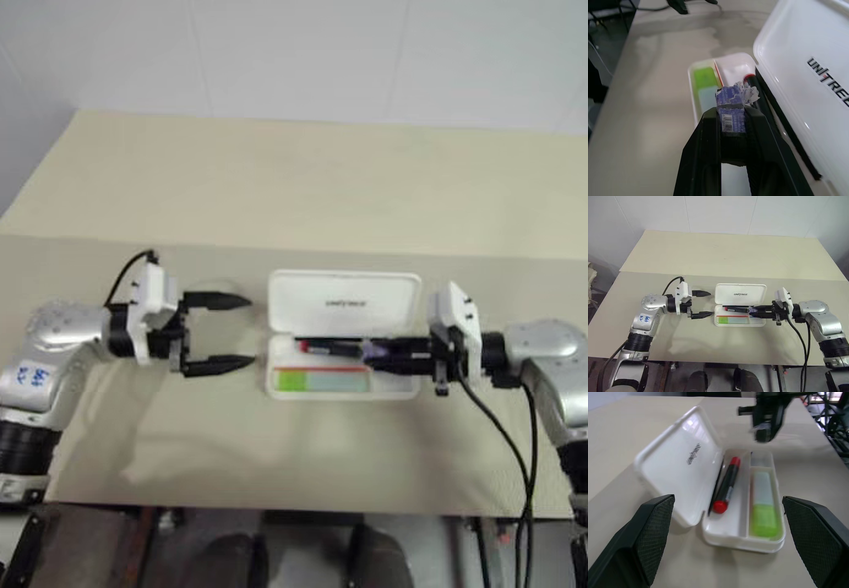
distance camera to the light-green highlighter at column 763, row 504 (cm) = 19.1
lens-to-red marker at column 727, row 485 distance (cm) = 22.1
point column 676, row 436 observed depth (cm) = 18.9
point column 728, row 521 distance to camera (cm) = 19.5
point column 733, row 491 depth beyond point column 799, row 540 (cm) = 15.1
